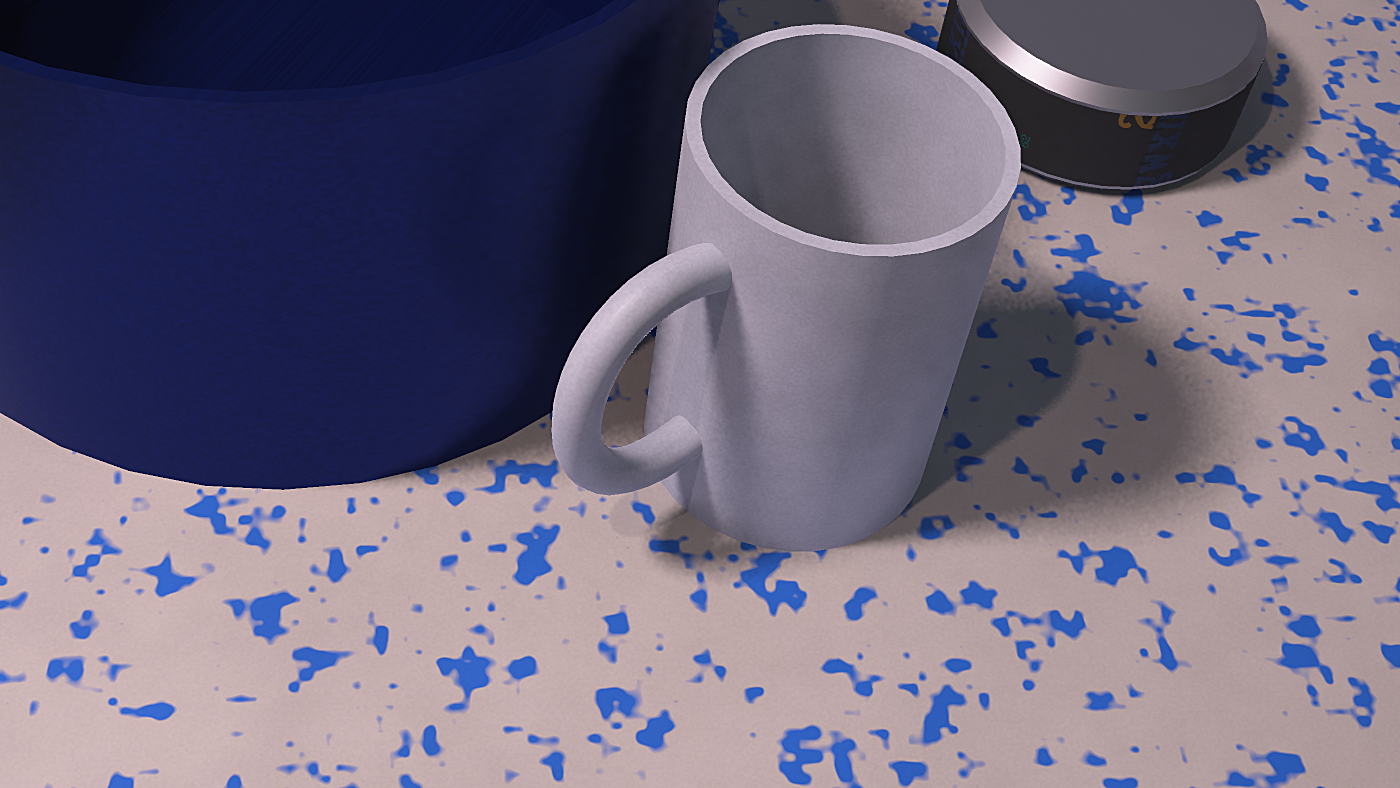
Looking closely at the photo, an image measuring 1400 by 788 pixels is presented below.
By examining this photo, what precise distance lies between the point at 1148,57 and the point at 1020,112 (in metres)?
0.036

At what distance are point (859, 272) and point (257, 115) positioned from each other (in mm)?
112

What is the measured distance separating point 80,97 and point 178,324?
5.9cm

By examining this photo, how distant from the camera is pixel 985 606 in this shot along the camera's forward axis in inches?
16.38

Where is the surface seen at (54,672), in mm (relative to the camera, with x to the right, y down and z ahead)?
(-130, 56, 381)

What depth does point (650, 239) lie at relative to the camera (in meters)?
0.431

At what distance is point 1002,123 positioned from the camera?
14.80 inches

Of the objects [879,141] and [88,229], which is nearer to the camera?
[88,229]

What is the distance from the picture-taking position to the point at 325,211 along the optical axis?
35.1 centimetres

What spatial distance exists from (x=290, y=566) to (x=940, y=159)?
16.3cm

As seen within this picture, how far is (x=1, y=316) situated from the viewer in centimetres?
38.8

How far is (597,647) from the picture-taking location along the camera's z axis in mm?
399

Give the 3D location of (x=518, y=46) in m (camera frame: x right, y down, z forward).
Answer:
(-0.049, -0.094, 0.513)

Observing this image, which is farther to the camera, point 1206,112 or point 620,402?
point 1206,112

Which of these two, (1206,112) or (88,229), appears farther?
(1206,112)

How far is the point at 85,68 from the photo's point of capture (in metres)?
0.489

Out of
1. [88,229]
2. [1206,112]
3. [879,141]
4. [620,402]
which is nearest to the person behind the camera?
[88,229]

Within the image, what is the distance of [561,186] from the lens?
0.378 m

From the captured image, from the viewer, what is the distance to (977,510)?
1.421 ft

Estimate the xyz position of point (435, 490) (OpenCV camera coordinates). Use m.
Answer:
(-0.059, 0.021, 0.420)

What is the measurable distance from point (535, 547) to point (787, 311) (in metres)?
0.088

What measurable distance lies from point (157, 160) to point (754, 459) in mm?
136

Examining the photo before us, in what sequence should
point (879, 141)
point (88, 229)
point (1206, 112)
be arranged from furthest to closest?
1. point (1206, 112)
2. point (879, 141)
3. point (88, 229)
